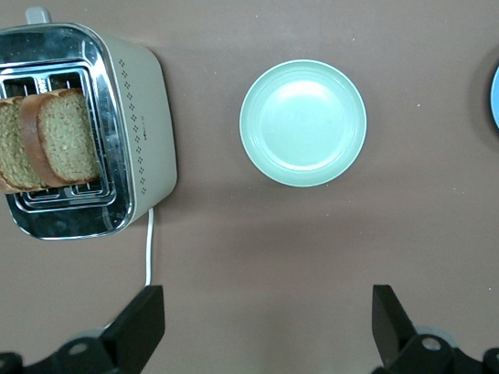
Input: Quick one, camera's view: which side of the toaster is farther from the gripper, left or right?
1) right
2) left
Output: 2) left
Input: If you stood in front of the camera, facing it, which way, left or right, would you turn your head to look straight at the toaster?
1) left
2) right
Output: 2) right
